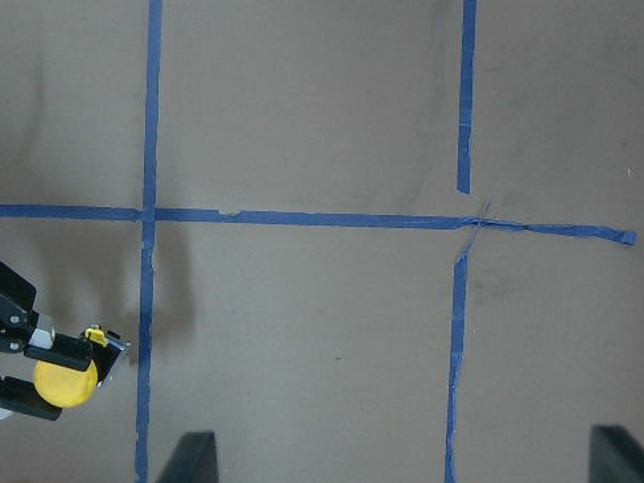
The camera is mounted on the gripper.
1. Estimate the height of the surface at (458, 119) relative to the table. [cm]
It's 0.0 cm up.
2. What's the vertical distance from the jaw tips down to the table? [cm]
The tips are 31.7 cm up.
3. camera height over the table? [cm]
It's 47.5 cm up.
